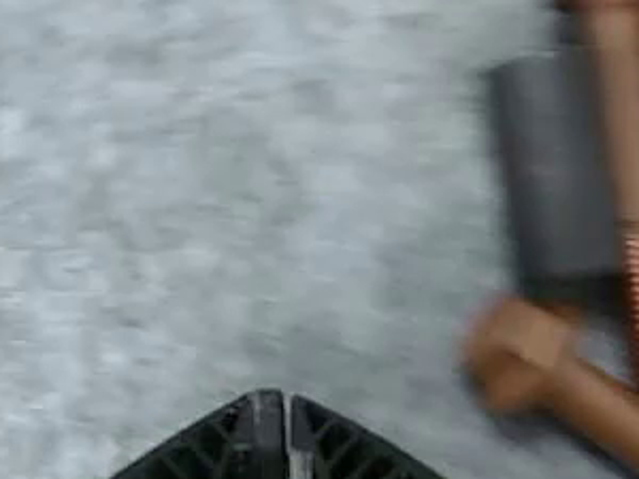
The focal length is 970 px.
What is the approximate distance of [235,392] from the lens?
0.454 ft

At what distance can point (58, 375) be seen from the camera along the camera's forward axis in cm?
13.4

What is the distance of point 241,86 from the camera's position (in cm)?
13.9

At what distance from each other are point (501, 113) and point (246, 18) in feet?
0.13

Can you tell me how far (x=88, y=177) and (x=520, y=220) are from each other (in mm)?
63

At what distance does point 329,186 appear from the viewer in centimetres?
14.1

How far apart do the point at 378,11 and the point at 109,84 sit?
0.04 meters

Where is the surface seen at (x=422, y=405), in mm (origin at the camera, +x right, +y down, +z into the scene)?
(15, 25, 142)

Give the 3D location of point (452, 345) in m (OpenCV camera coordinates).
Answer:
(0.020, 0.016, 0.143)

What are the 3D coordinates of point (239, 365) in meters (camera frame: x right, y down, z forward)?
(-0.011, 0.018, 0.139)

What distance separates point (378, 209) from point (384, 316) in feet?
0.05

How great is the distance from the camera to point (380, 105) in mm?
143

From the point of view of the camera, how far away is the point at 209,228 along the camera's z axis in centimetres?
13.8

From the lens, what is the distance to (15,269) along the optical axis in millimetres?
134

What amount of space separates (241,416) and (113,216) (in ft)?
0.12

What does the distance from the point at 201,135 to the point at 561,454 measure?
72 millimetres

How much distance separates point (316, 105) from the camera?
0.462ft

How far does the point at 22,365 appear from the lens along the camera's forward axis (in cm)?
13.3
